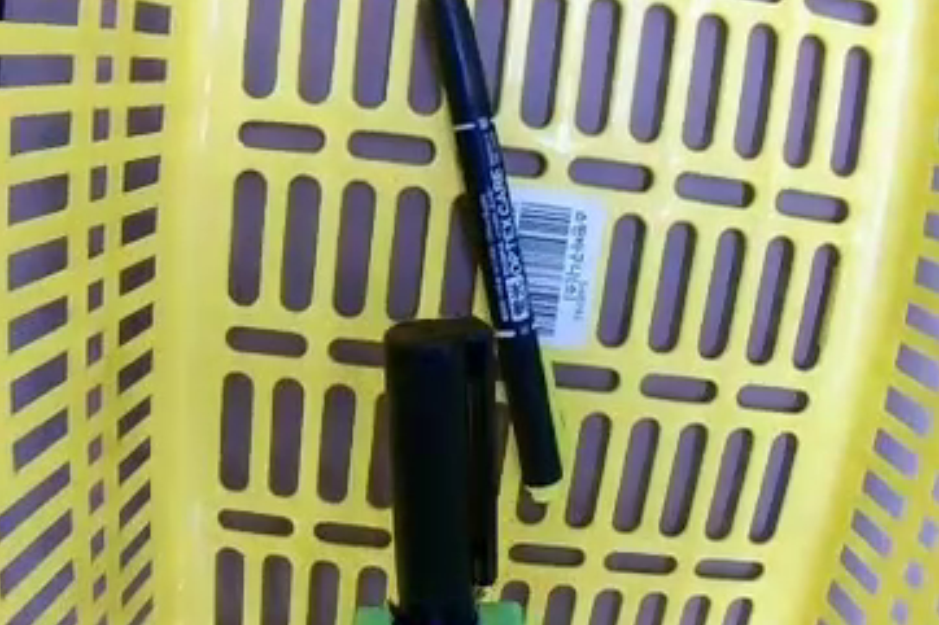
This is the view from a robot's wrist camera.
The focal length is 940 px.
What would a ruler say the small white barcode label is, lengthwise? Give it in mm. 40 millimetres
37 millimetres wide hole, the small white barcode label pass or not
Reply YES or NO. YES
